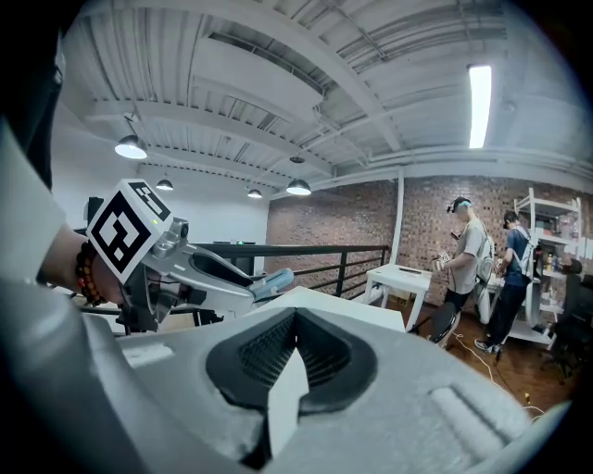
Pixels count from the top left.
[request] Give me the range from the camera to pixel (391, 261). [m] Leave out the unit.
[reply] 2.36
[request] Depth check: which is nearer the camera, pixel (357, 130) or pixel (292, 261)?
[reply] pixel (357, 130)
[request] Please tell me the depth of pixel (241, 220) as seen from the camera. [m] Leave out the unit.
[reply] 5.71
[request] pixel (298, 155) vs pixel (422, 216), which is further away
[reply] pixel (298, 155)
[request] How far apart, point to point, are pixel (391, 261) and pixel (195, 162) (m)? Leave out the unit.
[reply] 5.28
